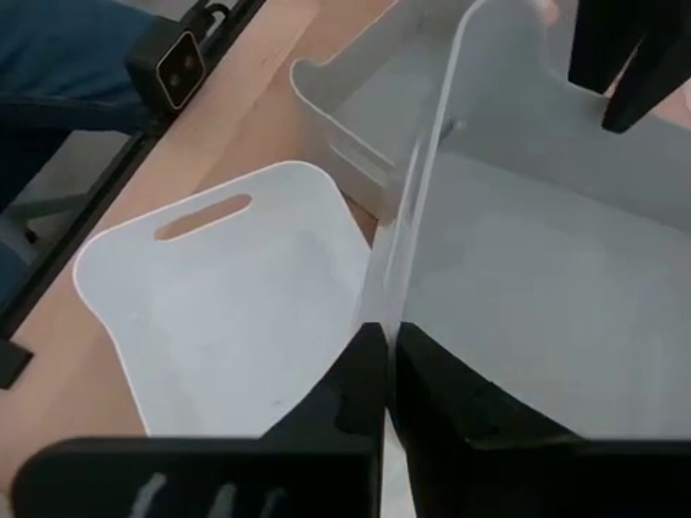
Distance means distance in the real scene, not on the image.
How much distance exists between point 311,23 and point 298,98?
0.162 meters

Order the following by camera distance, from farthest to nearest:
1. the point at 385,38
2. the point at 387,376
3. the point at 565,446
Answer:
the point at 385,38
the point at 387,376
the point at 565,446

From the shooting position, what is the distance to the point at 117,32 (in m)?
0.581

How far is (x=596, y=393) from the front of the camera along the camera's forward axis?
183 mm

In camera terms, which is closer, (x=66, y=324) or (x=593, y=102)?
(x=593, y=102)

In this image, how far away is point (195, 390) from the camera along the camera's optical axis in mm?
280

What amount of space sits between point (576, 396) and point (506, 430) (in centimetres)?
14.3

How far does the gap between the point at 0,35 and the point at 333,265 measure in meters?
0.518

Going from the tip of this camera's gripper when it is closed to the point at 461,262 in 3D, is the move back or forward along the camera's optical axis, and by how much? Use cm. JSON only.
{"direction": "forward", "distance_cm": 7.6}

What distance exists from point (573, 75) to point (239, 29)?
0.972ft

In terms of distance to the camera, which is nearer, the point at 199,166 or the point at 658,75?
the point at 658,75

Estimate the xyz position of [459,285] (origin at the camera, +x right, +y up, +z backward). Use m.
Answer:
(0.044, -0.010, -0.182)

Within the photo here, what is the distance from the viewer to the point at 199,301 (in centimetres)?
29.9

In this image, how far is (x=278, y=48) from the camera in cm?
38.1

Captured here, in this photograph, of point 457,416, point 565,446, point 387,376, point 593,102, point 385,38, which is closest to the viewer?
point 565,446

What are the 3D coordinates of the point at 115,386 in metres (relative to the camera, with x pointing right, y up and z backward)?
(-0.140, -0.077, -0.281)

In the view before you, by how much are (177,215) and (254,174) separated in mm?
45

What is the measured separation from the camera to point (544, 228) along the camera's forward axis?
0.203 m

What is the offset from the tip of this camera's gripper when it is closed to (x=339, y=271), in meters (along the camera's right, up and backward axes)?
(-0.014, 0.011, -0.207)

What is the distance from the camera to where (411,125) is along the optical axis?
1.184 ft

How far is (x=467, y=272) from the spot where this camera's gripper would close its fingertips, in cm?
8.6

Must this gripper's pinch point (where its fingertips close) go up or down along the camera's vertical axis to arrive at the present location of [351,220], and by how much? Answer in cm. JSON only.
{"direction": "up", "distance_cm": 3.9}

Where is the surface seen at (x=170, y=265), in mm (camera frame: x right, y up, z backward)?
(-105, -4, -280)

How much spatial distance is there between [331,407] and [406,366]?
0.079 ft

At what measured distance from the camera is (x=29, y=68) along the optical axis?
21.96 inches

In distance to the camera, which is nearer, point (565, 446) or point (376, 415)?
point (565, 446)

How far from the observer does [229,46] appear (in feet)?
1.237
